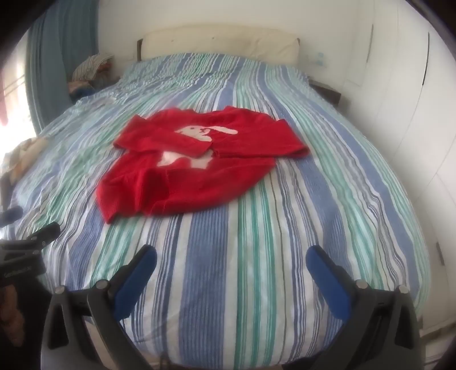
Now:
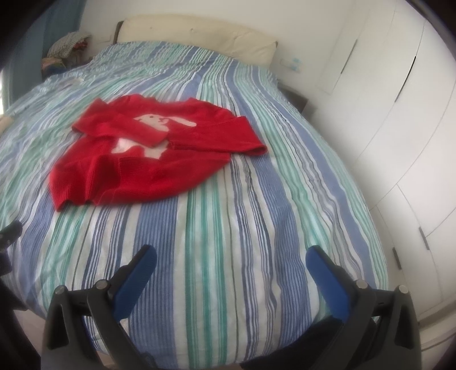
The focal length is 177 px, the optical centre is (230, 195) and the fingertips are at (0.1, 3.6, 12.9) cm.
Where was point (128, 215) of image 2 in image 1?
[180, 224]
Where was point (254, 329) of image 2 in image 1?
[301, 330]
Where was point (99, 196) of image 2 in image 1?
[149, 207]
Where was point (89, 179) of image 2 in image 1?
[138, 192]
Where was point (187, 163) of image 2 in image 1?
[233, 170]
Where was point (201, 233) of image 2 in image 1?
[252, 238]
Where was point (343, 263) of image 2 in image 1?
[388, 261]
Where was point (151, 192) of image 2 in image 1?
[201, 200]
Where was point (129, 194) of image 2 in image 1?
[179, 204]
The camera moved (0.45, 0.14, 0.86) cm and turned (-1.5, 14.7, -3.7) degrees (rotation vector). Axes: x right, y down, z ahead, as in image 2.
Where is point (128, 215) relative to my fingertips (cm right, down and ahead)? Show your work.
In image 1: (180, 224)
Lens distortion: too large to triangulate
Estimated depth ≈ 21.2 cm
Right of the camera ≈ -14.0 cm
Down from the camera ≈ 2.7 cm
From the fingertips = (right, down, depth) - fingertips = (-14.0, 2.7, 21.2) - (0.1, 3.6, 12.9) = (-14.1, -0.9, 8.3) cm
Between the fingers? no
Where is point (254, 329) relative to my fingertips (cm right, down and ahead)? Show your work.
In image 1: (301, 330)
Lens distortion: too large to triangulate
Estimated depth ≈ 17.8 cm
Right of the camera ≈ 3.2 cm
Down from the camera ≈ 17.3 cm
From the fingertips = (right, down, depth) - fingertips = (3.2, 17.3, 17.8) - (0.1, 3.6, 12.9) = (3.1, 13.7, 4.9) cm
Between the fingers? no
